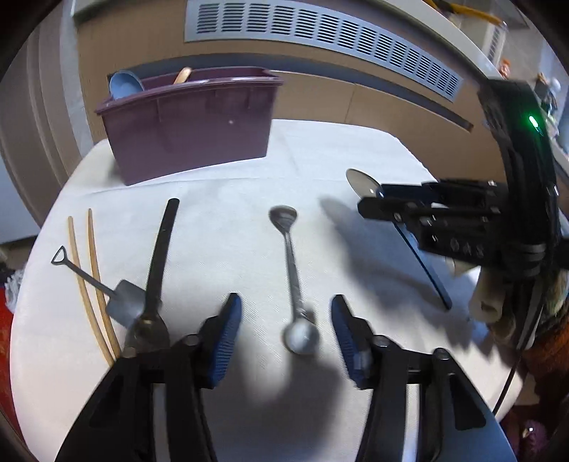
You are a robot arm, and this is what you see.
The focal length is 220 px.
The camera is separated from the surface at (162, 399) by 0.093 m.
The distance between the camera and the surface at (350, 197) comes out to 0.232 m.
The Euclidean distance from the surface at (345, 344) to the surface at (357, 157) measures 0.280 m.
